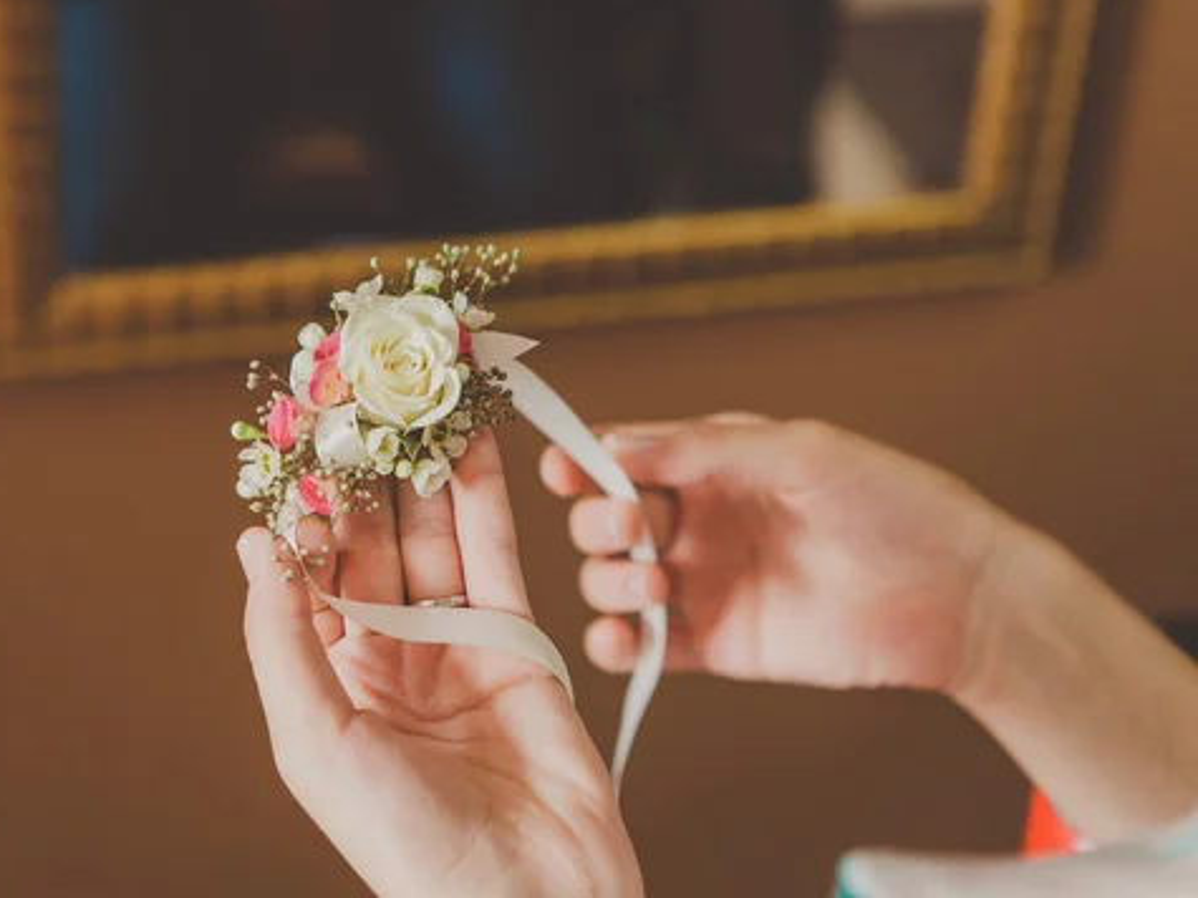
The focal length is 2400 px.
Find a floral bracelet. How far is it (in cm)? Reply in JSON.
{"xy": [377, 392], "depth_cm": 60.2}
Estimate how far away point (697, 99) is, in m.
0.870
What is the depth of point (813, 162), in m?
0.900
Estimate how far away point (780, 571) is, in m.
0.738
